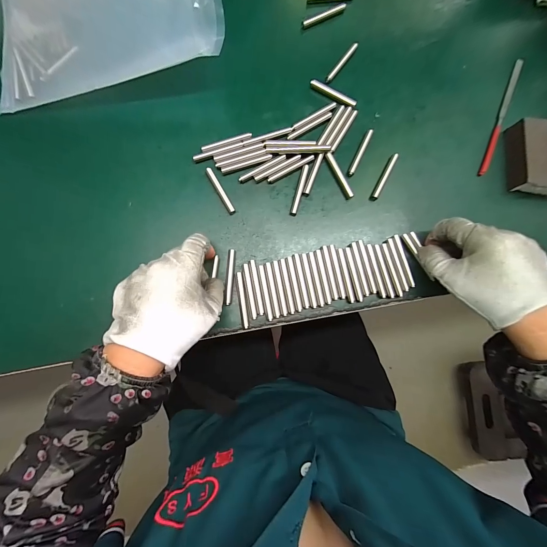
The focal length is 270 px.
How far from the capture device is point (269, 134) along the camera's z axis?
305 mm

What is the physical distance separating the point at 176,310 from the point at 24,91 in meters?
0.330

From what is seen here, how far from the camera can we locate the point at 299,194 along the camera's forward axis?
29.7cm

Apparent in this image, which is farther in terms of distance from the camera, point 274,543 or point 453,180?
point 453,180

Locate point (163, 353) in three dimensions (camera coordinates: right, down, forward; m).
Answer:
(-0.082, 0.059, 0.202)

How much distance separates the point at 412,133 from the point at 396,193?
0.077 meters

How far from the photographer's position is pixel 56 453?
0.193m

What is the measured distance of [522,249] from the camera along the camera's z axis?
0.227 m

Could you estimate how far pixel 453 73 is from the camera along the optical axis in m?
0.328

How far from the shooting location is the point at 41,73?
301 millimetres

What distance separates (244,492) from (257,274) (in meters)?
0.179

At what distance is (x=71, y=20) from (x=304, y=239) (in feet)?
1.206

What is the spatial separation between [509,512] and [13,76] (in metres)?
0.631

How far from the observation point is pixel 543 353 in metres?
0.216

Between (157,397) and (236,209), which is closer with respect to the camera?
(157,397)

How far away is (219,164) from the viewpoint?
0.297m

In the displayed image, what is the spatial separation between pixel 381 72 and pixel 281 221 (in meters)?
0.224

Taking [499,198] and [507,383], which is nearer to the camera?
[507,383]

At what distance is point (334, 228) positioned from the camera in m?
0.301

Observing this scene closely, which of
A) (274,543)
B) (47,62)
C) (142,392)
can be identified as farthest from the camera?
(47,62)

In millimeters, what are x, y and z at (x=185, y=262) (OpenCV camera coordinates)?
(-75, -10, 228)

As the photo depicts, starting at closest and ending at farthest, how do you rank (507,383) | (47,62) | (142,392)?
(142,392)
(507,383)
(47,62)

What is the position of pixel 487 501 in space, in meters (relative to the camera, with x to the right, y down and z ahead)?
(0.171, 0.182, 0.227)
